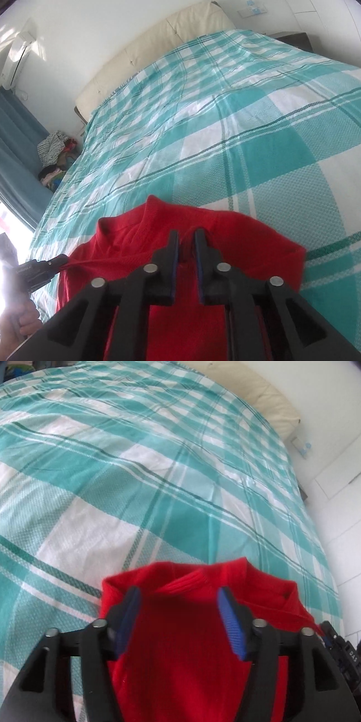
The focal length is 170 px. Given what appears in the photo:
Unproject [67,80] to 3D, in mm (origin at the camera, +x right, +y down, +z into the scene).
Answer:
(-1221, -1109, 1316)

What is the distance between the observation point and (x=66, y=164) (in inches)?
71.85

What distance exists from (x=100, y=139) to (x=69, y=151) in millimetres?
1179

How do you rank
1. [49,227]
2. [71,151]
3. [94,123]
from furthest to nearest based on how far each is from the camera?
1. [71,151]
2. [94,123]
3. [49,227]

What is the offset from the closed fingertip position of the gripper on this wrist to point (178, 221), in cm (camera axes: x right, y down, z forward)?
(-0.6, -0.4, 4.1)

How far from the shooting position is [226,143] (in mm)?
222

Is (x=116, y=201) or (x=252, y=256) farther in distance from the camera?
(x=116, y=201)

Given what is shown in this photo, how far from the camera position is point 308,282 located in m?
0.075

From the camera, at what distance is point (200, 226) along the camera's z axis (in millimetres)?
133

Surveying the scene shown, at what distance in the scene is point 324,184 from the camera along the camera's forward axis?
10.3 cm

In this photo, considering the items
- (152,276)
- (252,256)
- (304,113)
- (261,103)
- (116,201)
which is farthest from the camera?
(116,201)

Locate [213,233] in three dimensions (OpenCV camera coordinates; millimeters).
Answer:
(27, 42, 131)

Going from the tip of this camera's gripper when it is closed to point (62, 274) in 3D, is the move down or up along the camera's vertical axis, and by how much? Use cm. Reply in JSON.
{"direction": "down", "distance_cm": 13.0}

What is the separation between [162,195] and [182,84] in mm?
657

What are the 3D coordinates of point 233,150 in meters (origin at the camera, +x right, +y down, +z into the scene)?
(0.065, -0.038, 0.203)

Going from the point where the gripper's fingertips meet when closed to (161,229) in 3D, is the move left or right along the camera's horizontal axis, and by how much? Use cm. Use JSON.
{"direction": "left", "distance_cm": 2.4}

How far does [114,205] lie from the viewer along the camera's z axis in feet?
0.985

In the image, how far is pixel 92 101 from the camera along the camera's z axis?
133.8cm

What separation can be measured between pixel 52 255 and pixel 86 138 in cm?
128.6

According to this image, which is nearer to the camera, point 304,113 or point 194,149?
point 304,113

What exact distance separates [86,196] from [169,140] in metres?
0.337

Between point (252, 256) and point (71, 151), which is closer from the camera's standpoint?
point (252, 256)

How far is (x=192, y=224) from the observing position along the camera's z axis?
0.502 feet

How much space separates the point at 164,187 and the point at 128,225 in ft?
0.242

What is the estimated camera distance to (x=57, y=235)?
458mm

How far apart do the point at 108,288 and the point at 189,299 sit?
0.210ft

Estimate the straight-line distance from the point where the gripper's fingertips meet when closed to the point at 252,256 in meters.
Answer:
0.052
